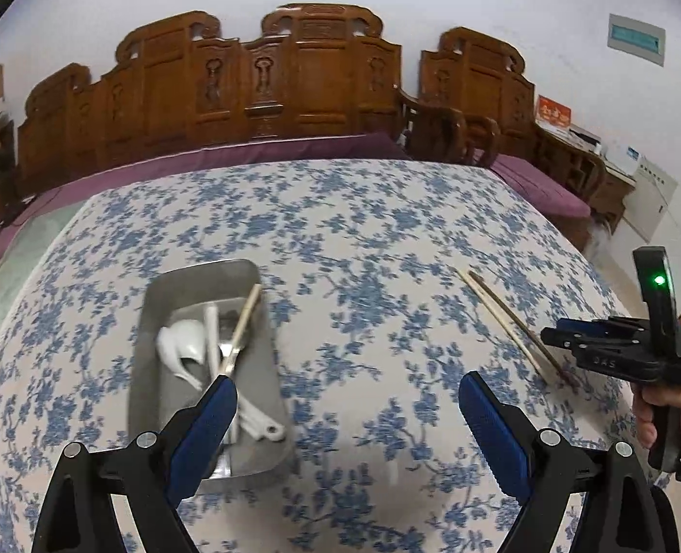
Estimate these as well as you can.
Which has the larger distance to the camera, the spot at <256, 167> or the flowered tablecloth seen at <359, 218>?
the spot at <256, 167>
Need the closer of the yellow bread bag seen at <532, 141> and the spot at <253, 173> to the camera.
I don't see any yellow bread bag in this image.
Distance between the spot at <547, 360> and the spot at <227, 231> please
46.8 cm
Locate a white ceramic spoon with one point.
<182, 348>
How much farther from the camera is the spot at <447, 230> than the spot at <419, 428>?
23.5 cm
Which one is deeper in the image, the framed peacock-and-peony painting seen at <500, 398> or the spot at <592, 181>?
I don't see any framed peacock-and-peony painting in this image.
